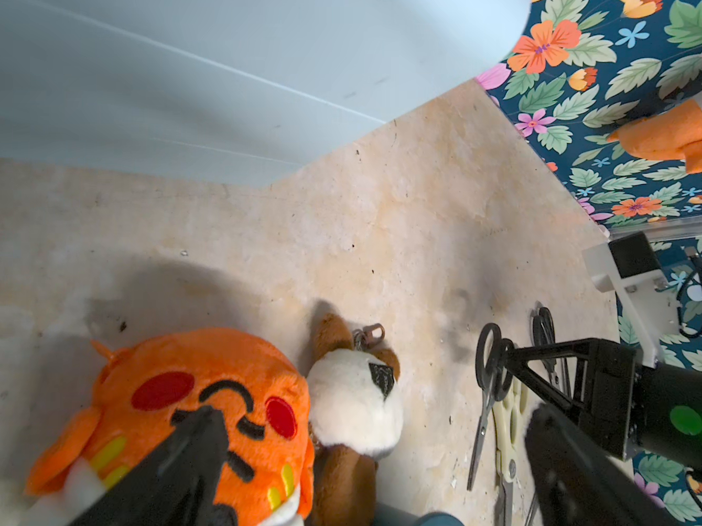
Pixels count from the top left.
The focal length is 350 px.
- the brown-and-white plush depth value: 0.189 meters.
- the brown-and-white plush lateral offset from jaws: 0.015 meters to the left.
